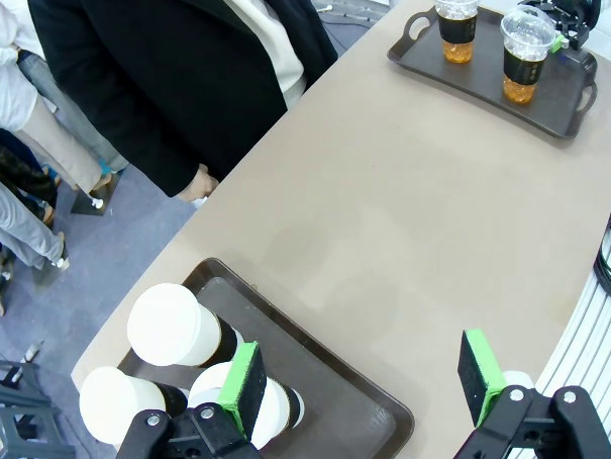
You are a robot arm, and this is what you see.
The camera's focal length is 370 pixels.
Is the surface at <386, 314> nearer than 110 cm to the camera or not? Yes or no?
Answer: Yes
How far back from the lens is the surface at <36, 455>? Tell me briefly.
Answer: Roughly 115.0 cm from the viewpoint.
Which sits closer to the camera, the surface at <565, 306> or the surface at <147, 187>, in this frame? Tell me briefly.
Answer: The surface at <565, 306> sits closer.
